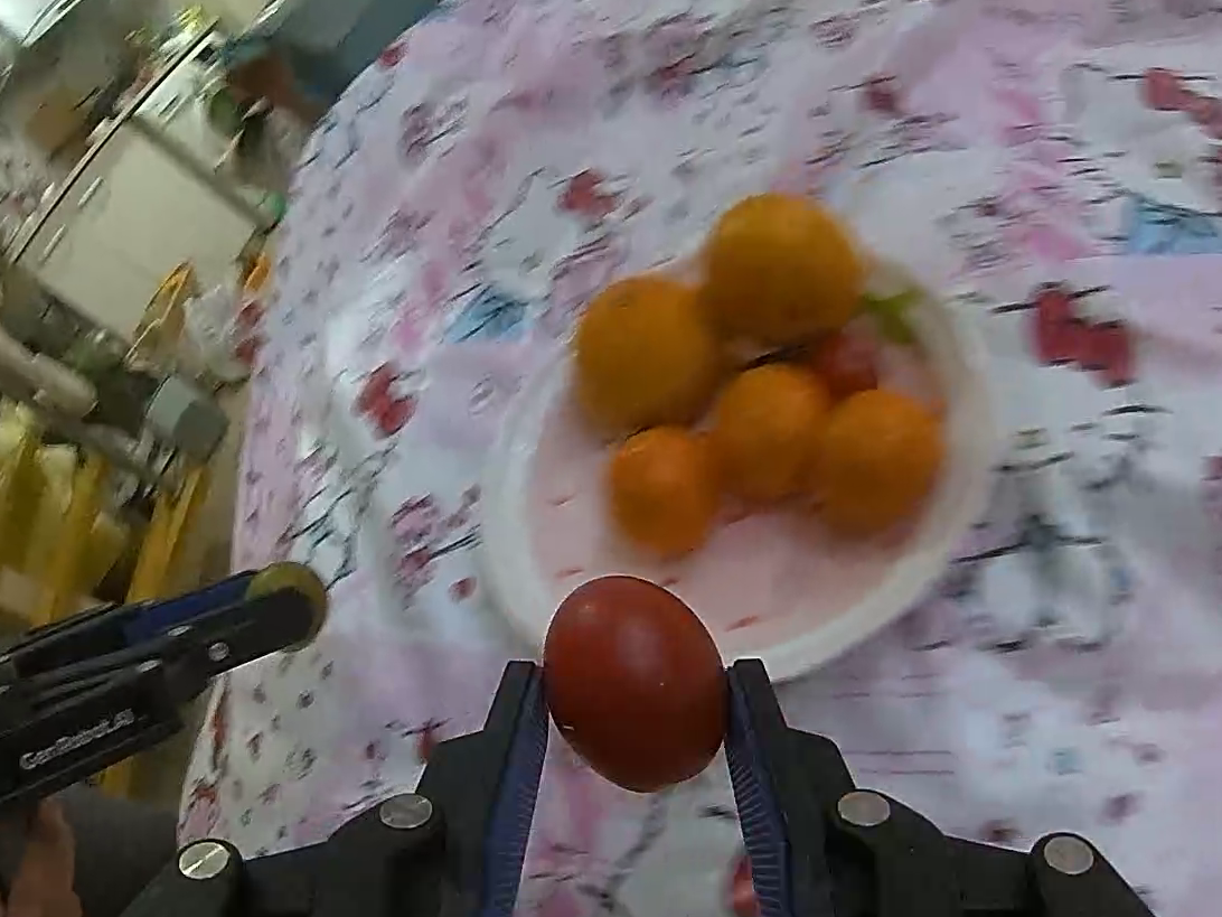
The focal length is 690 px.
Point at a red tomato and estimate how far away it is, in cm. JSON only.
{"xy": [635, 674], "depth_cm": 11.3}
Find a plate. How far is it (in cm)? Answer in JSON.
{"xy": [777, 589], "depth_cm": 22.6}
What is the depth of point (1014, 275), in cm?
22.3
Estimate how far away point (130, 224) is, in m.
1.776
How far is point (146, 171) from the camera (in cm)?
179.1
